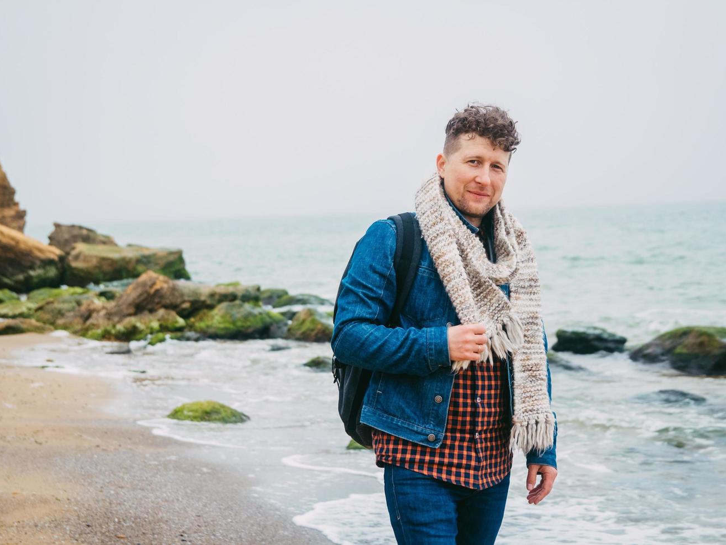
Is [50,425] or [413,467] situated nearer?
[413,467]

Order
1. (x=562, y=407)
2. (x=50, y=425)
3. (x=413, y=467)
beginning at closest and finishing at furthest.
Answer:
(x=413, y=467), (x=50, y=425), (x=562, y=407)

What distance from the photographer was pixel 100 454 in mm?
6187

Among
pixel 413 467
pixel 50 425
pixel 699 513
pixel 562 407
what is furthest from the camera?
pixel 562 407

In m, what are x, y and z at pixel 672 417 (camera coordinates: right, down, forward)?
(3.64, 1.70, 9.02)

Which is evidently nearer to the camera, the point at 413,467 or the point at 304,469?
the point at 413,467

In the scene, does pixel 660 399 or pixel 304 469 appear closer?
pixel 304 469

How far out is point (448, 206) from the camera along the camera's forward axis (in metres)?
2.66

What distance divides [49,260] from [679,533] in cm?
2255

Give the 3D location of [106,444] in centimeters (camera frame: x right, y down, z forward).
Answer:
(-219, 147, 661)

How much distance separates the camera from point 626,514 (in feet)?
18.4

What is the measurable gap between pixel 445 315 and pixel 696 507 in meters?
4.25

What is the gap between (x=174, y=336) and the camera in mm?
14985

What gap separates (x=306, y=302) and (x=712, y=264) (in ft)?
61.6

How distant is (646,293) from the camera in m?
24.4

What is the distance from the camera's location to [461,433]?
2.58 metres

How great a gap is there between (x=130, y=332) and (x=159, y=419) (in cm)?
735

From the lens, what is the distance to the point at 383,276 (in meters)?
2.55

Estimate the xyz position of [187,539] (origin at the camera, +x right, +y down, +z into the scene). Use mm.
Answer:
(-1025, 1556, 4507)

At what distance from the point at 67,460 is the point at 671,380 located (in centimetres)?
900

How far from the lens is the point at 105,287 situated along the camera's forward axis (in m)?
23.4

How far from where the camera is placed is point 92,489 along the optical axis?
517 centimetres

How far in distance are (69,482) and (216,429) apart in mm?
2496
